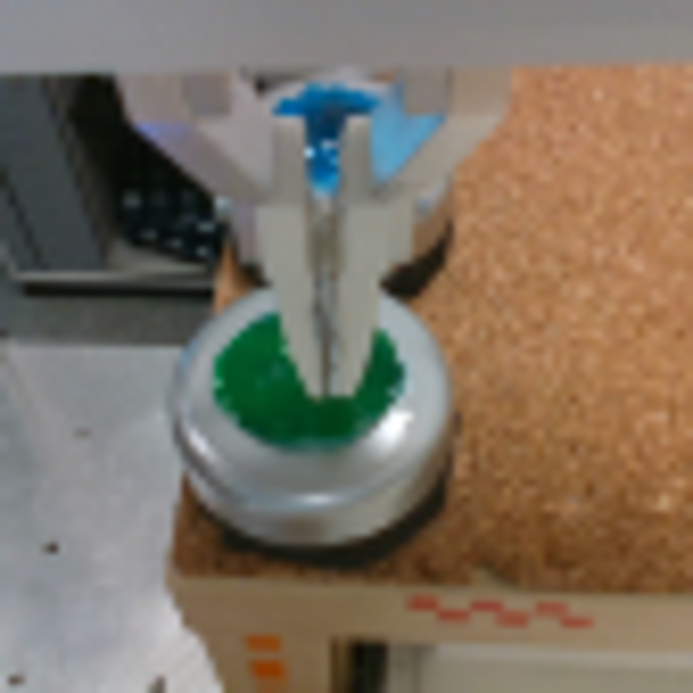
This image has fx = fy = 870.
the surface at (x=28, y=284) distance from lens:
1.91 metres
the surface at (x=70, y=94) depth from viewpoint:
1.63 metres
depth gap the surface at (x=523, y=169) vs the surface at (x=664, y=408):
0.06 metres
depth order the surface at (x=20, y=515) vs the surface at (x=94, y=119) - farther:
the surface at (x=94, y=119)
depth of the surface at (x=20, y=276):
1.88 metres
